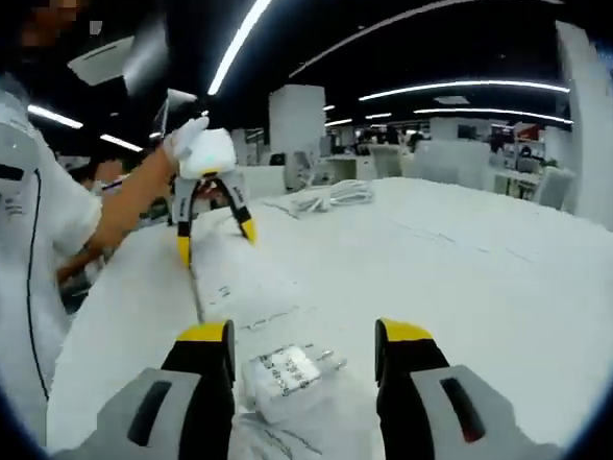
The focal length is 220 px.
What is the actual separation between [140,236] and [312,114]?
5.087m

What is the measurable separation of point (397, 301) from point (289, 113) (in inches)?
203.77

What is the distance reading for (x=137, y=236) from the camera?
499mm

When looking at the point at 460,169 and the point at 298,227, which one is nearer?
the point at 298,227

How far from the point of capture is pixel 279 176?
7.561 ft

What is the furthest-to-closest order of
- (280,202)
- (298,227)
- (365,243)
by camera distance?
(280,202) > (298,227) > (365,243)

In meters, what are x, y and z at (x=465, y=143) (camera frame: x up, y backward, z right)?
(0.421, -0.806, 0.776)

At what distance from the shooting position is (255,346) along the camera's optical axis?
16.5cm

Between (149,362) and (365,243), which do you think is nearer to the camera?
(149,362)

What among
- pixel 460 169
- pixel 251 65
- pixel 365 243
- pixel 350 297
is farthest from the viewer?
pixel 251 65

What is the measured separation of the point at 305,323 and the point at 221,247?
165 mm

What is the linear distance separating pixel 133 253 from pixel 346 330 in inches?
18.30

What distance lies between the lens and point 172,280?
0.272 metres

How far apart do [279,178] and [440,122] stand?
4213mm

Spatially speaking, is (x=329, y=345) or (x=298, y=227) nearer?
(x=329, y=345)

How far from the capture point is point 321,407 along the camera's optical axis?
10.7cm

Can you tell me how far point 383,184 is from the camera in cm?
84.0

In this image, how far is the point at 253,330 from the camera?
18.4 cm

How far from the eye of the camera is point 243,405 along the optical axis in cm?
10.6

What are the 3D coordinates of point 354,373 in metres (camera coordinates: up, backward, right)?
(-0.104, -0.132, 0.035)

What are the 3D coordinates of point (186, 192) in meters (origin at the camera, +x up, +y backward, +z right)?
(0.054, -0.279, -0.173)

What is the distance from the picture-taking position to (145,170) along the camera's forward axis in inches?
10.83

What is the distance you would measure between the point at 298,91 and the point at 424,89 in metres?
2.924
